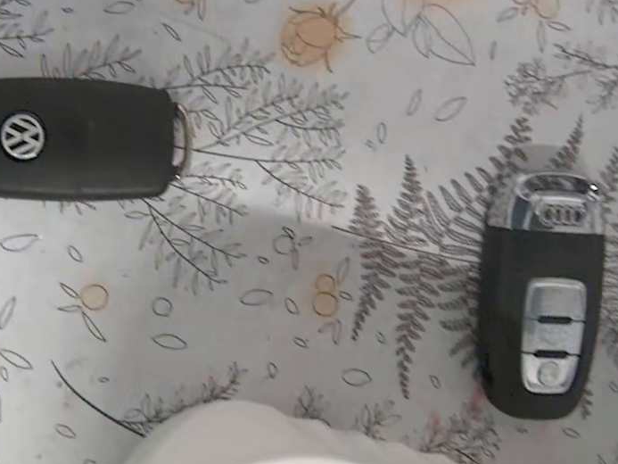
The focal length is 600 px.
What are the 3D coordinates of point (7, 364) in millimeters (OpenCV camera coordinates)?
(-94, 40, 175)

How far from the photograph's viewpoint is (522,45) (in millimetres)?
237

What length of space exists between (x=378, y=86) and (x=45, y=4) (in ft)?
0.372

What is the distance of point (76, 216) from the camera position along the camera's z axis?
179 millimetres

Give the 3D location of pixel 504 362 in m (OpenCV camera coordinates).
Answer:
(0.060, 0.039, 0.233)

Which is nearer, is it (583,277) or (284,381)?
(284,381)

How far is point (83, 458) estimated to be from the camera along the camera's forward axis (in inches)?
7.45

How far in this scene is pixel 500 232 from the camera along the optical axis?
230 millimetres

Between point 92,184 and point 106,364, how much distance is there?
0.058 m

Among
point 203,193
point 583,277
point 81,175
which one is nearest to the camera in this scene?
point 81,175

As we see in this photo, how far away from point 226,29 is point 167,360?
10.3cm

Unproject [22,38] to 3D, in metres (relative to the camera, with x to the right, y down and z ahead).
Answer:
(-0.086, -0.055, 0.165)

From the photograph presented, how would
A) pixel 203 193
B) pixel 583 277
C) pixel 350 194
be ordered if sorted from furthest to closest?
pixel 583 277 → pixel 350 194 → pixel 203 193

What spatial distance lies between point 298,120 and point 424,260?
6.4 cm

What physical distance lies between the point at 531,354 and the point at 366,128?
0.289ft

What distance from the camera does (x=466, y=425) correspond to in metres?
0.246

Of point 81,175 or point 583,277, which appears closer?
point 81,175

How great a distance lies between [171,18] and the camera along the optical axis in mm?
184

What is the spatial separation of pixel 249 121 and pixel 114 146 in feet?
0.163

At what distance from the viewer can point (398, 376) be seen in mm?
232

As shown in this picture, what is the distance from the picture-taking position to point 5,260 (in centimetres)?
17.1

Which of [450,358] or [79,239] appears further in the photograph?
[450,358]

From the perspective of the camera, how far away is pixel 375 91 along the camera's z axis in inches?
8.51
